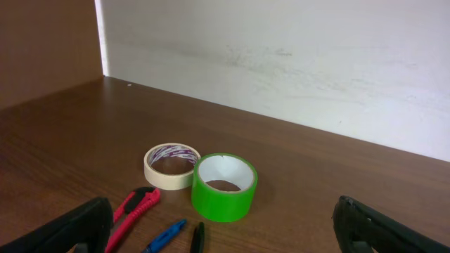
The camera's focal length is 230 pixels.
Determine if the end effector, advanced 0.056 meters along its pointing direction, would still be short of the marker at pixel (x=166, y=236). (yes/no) Yes
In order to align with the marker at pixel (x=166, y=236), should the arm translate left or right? left
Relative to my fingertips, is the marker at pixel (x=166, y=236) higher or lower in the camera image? Lower
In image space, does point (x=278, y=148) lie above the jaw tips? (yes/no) Yes
